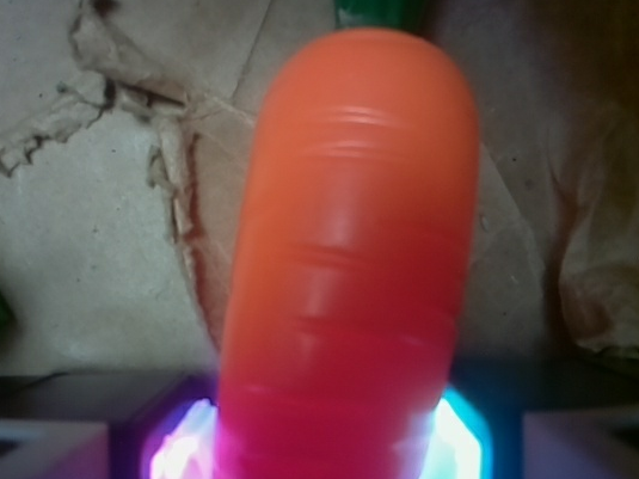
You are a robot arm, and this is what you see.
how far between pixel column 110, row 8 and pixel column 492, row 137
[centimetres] 6.9
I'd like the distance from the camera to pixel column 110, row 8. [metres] 0.062
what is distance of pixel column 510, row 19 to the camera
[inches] 2.8
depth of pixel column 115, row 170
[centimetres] 6.2
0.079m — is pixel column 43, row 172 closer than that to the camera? yes
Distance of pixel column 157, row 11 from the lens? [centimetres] 6.4
